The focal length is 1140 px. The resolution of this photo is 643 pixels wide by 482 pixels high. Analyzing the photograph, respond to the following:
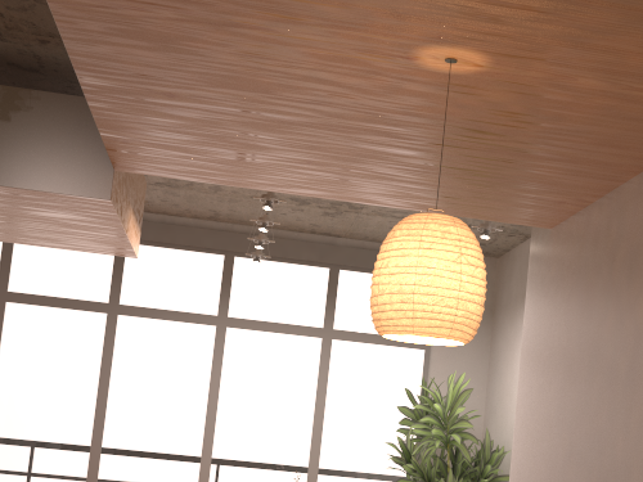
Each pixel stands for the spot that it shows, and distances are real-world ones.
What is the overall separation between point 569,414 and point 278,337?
17.5 ft

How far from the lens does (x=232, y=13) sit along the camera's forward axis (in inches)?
158

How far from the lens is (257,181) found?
651 centimetres

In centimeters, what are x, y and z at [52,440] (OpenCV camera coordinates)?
(-250, 186, 1064)

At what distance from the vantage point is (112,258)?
432 inches

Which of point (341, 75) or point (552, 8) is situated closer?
point (552, 8)

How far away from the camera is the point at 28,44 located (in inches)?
258

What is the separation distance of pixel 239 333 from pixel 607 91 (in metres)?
7.06

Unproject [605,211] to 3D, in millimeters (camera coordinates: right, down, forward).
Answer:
(1468, -155, 5824)

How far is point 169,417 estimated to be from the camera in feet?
35.3

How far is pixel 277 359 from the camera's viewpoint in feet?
35.9

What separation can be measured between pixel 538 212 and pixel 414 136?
58.5 inches

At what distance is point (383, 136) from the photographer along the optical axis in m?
5.29

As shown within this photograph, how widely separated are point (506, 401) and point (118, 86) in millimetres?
6164

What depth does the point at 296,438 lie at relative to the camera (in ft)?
35.5

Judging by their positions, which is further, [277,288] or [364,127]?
[277,288]

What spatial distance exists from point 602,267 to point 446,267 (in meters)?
2.13

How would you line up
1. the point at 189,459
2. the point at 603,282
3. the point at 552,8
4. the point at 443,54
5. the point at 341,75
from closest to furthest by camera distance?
the point at 552,8 < the point at 443,54 < the point at 341,75 < the point at 603,282 < the point at 189,459

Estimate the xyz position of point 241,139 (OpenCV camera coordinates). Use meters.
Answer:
(-0.39, -0.49, 5.64)

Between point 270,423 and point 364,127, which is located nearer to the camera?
point 364,127

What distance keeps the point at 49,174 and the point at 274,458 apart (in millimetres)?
4953

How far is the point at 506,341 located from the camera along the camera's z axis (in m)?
10.5

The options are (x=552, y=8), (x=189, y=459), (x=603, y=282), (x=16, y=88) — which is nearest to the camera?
(x=552, y=8)
